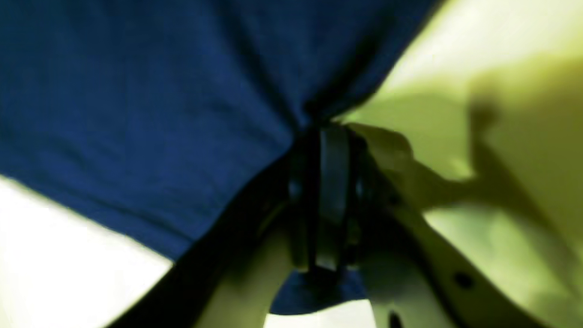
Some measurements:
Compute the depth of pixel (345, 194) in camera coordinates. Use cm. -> 9.2
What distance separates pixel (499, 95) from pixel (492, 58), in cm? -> 1.1
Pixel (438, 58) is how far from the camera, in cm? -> 9.4
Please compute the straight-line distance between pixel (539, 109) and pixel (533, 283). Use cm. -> 5.7
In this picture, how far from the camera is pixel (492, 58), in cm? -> 8.6
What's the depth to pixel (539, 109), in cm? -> 8.4
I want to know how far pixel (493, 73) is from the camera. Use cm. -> 8.7
